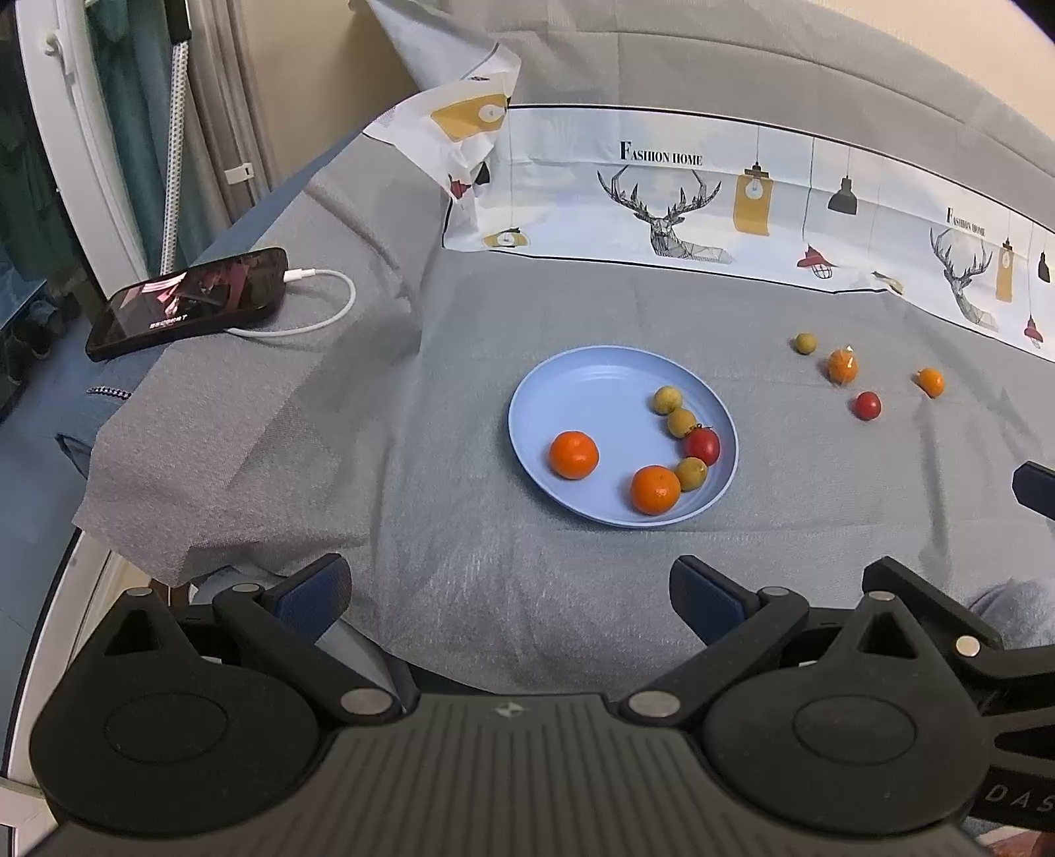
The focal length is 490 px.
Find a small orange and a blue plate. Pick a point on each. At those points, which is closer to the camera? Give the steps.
Small orange: at (573, 453), depth: about 37.4 cm
Blue plate: at (599, 391), depth: about 44.5 cm
Compare the depths: 37.4 < 44.5
Answer: small orange
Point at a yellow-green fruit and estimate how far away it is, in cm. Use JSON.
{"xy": [668, 397], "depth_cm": 42.4}
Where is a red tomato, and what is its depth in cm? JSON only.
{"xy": [701, 444], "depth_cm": 38.5}
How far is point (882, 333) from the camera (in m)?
0.520
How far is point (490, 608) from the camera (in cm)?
32.4
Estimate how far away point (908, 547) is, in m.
0.329
